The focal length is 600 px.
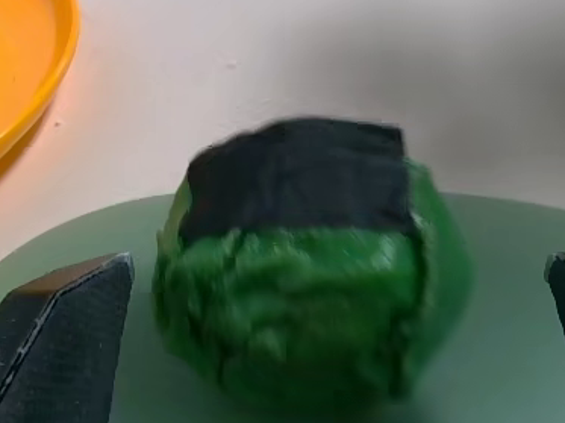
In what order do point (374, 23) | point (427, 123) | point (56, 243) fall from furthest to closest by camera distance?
point (374, 23) > point (427, 123) > point (56, 243)

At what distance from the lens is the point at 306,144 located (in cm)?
10.6

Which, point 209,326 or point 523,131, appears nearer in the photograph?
point 209,326

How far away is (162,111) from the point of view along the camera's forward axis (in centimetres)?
19.9

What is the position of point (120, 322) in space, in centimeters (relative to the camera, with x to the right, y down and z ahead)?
(-2.7, 1.8, 9.9)

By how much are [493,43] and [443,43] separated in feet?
0.059

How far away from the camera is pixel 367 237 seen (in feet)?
0.306

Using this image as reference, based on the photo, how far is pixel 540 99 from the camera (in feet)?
0.640

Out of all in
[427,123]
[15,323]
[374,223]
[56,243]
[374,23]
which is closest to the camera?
[15,323]

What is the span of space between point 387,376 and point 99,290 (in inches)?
1.96

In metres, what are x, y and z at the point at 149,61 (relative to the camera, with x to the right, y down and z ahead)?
(-0.049, -0.055, 0.219)

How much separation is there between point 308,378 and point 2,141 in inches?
4.66

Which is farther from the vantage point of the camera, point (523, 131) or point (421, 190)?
point (523, 131)

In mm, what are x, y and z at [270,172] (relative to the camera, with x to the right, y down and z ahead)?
(-2, -7, 101)

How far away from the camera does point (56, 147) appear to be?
188mm

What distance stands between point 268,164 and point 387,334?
3.4cm

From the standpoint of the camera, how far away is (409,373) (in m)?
0.102

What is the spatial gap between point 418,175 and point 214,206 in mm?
36

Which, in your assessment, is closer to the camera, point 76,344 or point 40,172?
point 76,344

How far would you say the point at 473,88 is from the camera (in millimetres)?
200

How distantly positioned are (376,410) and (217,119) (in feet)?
0.366

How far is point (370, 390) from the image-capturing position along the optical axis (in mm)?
104

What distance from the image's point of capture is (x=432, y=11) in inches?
9.23
